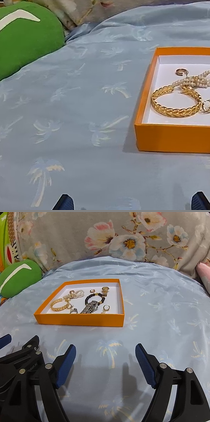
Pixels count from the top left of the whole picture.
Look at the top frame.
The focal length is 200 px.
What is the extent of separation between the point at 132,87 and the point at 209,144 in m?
0.16

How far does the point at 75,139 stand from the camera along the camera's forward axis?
21.7 cm

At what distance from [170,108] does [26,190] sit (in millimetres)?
180

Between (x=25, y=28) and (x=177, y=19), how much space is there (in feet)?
1.37

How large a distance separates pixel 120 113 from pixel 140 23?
371 mm

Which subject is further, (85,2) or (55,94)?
(85,2)

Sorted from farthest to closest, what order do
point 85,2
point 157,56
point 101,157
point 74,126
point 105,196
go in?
point 85,2, point 157,56, point 74,126, point 101,157, point 105,196

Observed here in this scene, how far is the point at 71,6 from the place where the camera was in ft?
1.96

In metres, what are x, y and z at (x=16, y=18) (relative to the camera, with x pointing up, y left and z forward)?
(0.270, 0.271, 0.536)

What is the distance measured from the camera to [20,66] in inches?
20.30

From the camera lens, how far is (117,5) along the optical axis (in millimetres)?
563

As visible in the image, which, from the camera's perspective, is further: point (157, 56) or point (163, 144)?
point (157, 56)

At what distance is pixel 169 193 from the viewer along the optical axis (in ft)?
0.44

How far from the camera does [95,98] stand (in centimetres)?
28.6

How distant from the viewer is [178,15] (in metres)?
0.46

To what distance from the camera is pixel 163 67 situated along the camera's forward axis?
0.32 m

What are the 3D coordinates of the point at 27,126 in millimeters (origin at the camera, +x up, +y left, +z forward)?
(-26, 110, 270)

